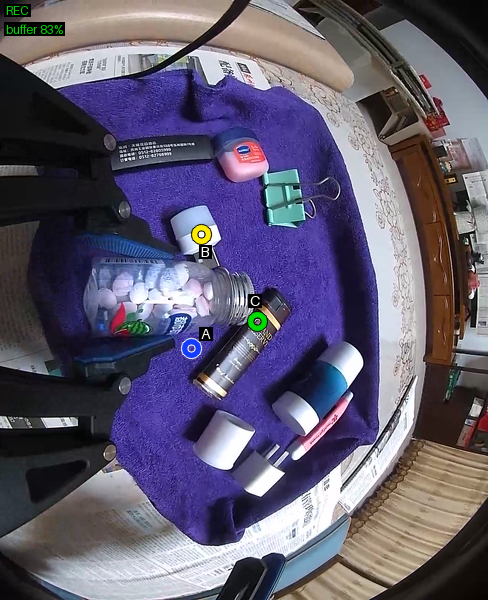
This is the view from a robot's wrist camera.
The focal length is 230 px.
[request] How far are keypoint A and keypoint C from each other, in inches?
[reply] about 1.7 inches
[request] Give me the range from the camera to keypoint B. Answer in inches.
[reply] about 4.5 inches
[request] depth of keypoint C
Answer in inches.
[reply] about 5.6 inches
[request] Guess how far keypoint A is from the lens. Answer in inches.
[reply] about 5.3 inches
